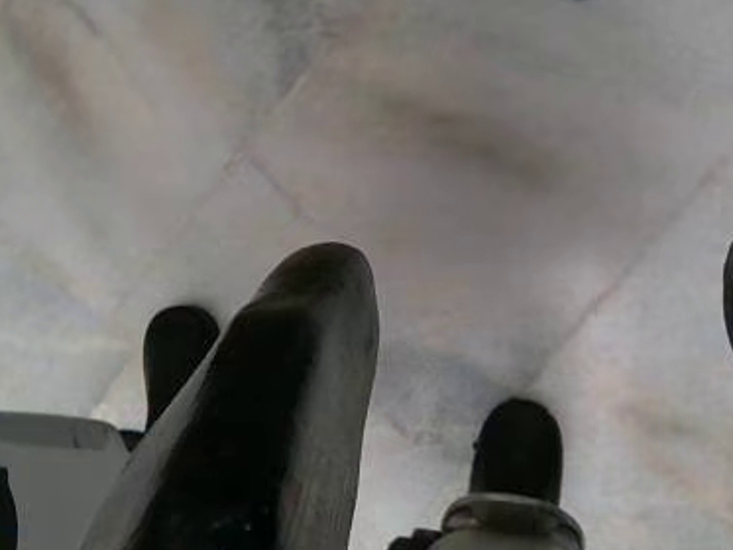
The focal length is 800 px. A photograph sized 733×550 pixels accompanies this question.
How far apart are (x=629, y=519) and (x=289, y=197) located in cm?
38.4

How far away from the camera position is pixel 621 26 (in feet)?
2.11

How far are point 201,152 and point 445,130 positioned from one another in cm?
21.5

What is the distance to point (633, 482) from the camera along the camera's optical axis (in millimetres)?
627

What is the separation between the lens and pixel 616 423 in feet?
2.07

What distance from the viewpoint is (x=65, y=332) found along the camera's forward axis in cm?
73.3

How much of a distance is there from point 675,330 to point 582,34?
0.26 meters

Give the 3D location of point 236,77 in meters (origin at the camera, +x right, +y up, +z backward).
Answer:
(-0.113, 0.175, -0.714)

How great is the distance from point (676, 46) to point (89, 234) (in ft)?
1.75

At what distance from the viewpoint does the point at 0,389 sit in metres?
0.74

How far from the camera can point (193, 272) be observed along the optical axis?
71.1cm

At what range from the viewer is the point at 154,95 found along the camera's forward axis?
730 mm

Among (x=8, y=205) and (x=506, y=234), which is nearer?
(x=506, y=234)

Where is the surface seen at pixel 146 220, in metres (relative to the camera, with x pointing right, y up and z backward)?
(-0.189, 0.048, -0.724)

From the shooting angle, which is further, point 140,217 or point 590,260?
point 140,217

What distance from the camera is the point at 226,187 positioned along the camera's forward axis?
0.71 meters

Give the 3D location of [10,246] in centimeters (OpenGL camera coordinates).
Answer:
(-31.1, 2.7, -75.1)

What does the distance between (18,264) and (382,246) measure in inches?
12.80

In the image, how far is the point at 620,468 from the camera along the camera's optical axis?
63.0 centimetres

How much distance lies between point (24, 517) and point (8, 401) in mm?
358

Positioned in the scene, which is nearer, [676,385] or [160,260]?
[676,385]
